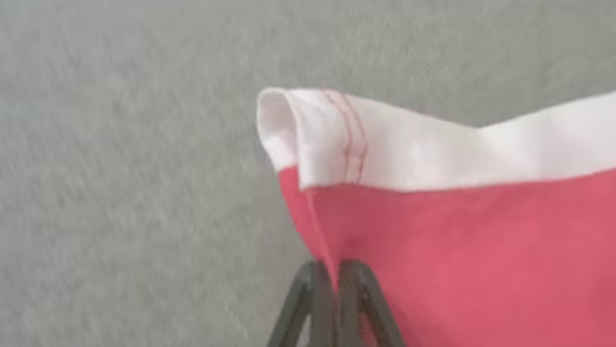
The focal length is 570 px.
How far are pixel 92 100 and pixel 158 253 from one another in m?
0.061

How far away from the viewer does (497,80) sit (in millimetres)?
194

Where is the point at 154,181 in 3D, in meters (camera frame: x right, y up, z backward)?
(-0.043, -0.003, -0.161)

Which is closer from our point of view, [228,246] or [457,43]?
[228,246]

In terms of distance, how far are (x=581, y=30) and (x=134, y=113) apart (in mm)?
166

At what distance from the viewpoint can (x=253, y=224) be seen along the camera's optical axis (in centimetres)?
15.4

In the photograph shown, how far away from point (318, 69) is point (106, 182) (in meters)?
0.078

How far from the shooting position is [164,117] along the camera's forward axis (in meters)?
0.177

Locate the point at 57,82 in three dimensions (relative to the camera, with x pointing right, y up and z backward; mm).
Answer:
(-79, 29, -186)

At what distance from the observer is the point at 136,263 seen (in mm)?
145

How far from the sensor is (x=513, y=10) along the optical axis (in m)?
0.220

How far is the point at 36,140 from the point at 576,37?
19.0 cm

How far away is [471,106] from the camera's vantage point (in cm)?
18.5

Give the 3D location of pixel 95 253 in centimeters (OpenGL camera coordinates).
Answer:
(-5.5, -2.1, -14.7)

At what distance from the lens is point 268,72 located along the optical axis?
191 millimetres

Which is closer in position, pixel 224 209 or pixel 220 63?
pixel 224 209

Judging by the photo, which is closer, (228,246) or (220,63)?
(228,246)

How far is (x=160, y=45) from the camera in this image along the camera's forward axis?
7.84 inches

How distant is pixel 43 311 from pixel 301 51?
11.6 centimetres

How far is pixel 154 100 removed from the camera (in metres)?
0.181
